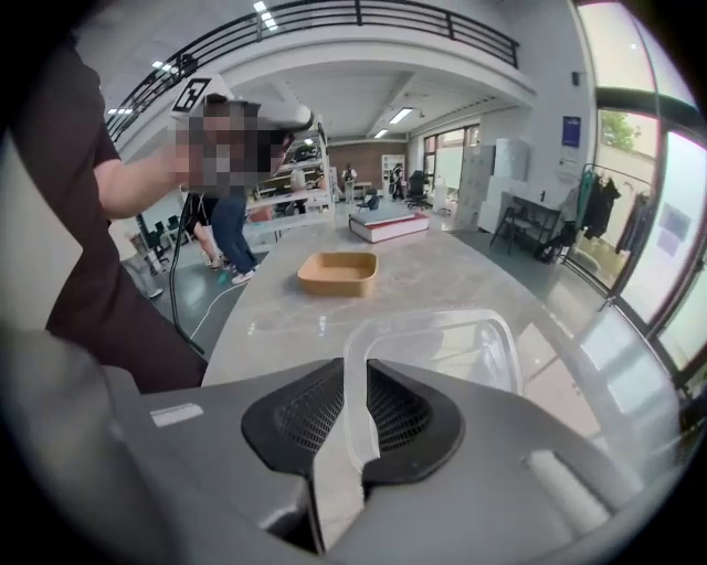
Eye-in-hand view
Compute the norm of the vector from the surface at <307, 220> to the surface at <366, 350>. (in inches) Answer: 96.3
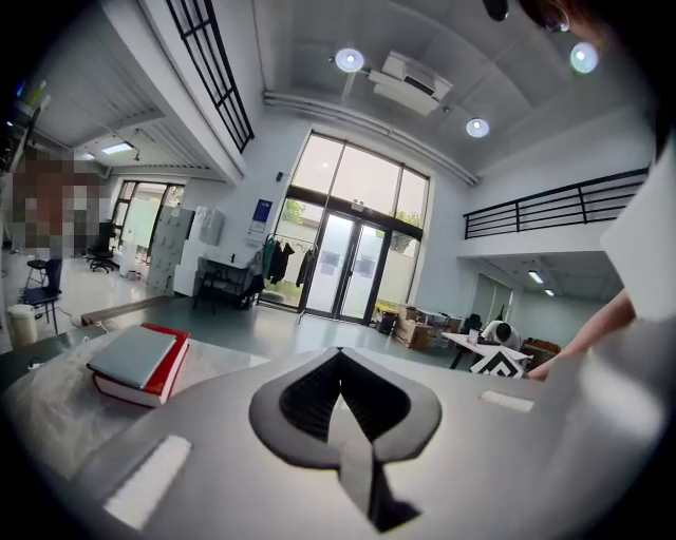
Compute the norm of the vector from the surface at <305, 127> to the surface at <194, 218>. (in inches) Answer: 125.1
